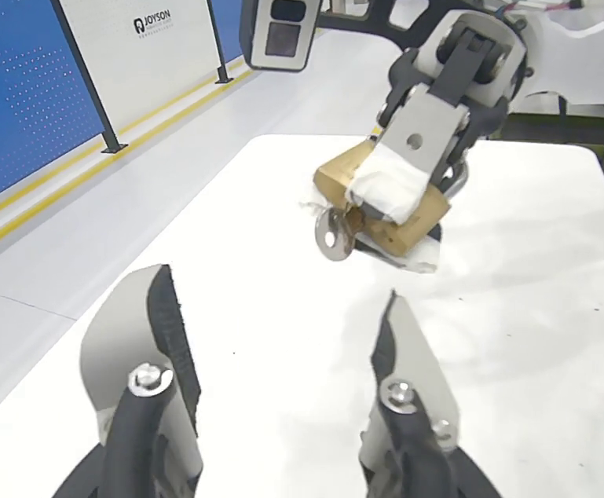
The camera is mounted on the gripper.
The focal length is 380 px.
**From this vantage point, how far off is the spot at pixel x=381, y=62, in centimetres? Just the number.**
355.6

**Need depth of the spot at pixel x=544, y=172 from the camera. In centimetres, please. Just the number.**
57.6

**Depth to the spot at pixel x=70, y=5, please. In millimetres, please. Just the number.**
2115

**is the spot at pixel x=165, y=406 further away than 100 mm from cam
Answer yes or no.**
no

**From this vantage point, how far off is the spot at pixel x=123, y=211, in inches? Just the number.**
75.3

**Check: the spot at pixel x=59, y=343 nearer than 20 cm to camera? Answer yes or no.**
no

